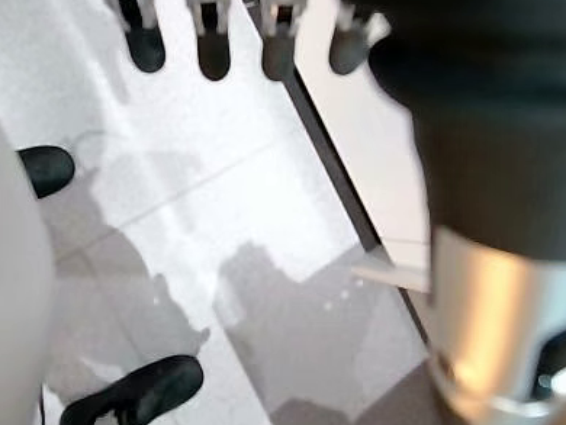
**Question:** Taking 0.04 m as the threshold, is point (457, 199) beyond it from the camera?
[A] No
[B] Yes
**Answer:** B

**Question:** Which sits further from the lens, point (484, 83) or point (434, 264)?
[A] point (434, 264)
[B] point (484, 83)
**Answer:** A

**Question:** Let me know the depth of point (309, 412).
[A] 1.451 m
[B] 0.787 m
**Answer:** B

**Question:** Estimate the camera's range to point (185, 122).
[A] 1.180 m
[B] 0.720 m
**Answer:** B

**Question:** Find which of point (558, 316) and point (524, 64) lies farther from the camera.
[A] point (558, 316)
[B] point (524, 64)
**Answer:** A

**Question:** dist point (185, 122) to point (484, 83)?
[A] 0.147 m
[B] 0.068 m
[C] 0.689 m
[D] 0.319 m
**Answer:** C

